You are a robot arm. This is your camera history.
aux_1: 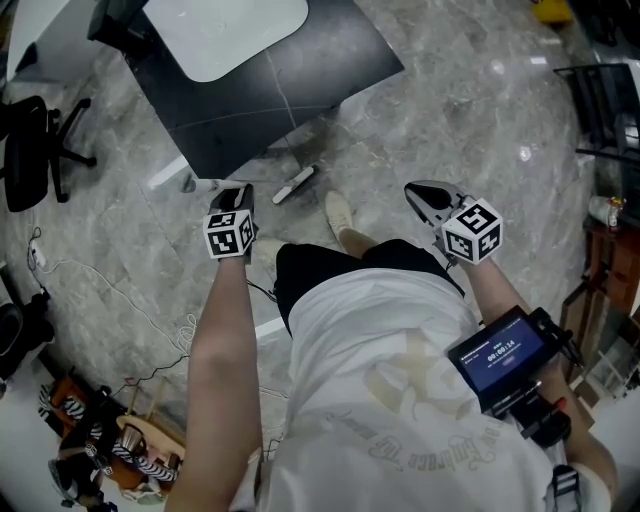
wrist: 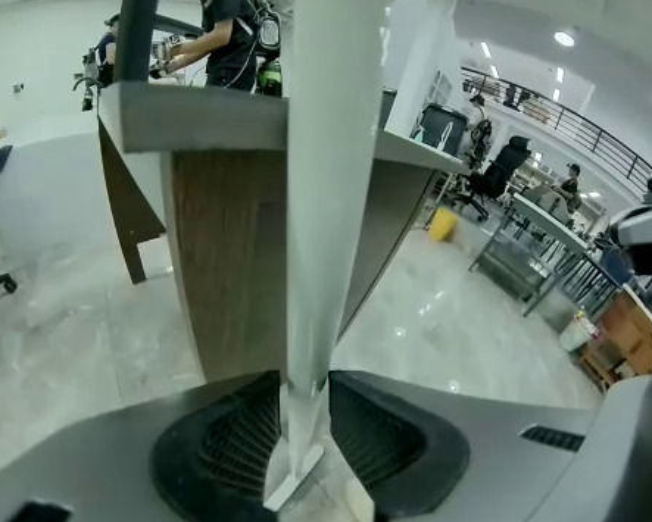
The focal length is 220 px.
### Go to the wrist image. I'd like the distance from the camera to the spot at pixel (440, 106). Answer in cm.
Approximately 220.7 cm.

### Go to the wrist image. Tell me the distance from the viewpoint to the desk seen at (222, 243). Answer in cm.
It's about 11.3 cm away.

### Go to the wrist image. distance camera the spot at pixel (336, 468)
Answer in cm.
I'd estimate 52.0 cm.

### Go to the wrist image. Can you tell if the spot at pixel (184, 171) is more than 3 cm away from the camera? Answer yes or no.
yes

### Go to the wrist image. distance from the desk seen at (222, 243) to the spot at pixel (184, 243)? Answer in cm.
My estimate is 2.2 cm.

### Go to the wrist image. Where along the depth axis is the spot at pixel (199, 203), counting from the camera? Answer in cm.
The camera is 8.9 cm from the spot at pixel (199, 203).

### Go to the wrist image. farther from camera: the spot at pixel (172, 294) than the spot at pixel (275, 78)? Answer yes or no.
no

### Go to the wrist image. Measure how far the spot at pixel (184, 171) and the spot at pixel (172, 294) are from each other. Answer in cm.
The distance is about 94.5 cm.

